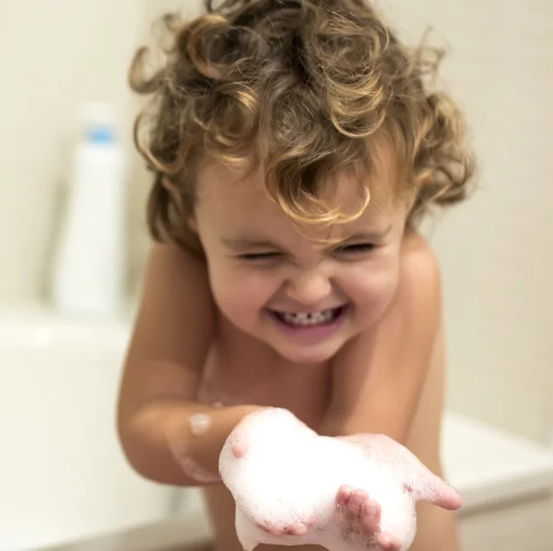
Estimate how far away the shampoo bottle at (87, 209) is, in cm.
125.5
